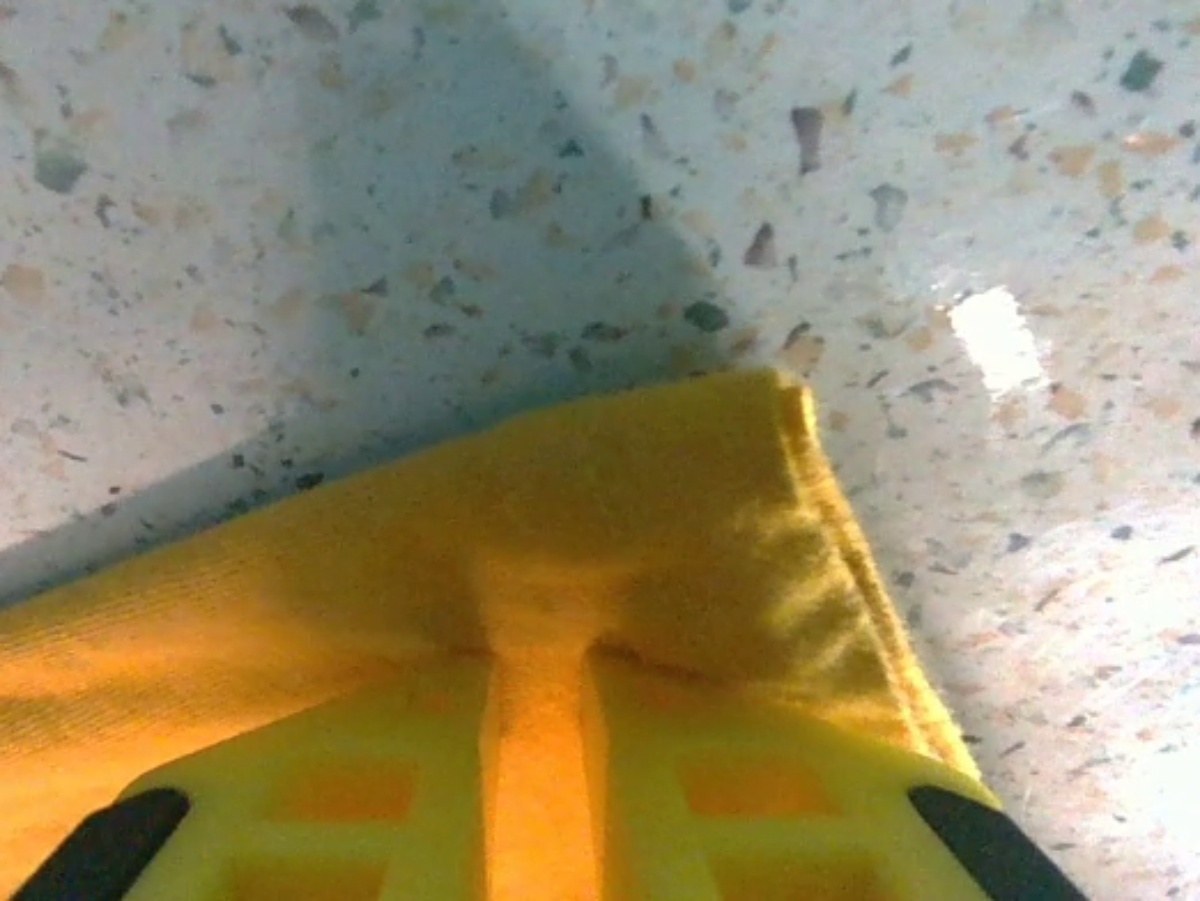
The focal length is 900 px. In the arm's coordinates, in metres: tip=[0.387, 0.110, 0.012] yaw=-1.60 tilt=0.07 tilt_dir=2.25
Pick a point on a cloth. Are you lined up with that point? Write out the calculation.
Cloth: pixel (670, 522)
Where the gripper would land: (541, 692)
Error right in the picture ≈ 0.011 m
Error up in the picture ≈ 0.027 m
Picture right, in the arm's axes = (cos(yaw), sin(yaw)) = (cos(-1.60), sin(-1.60)) = (-0.029, -1.000)
Picture up, in the arm's axes = (-sin(yaw), cos(yaw)) = (1.000, -0.029)
Move = error right × picture right + error up × picture up = 0.011 × (-0.029, -1.000) + 0.027 × (1.000, -0.029) = (0.027, -0.012) m
Goal = tip + move = (0.387, 0.110) + (0.027, -0.012) = (0.414, 0.098) m
Length of the move = √(0.027² + (-0.012)²) = 0.030 m
Lined up (within 0.02 m)? 0.030 ≥ 0.02, so no
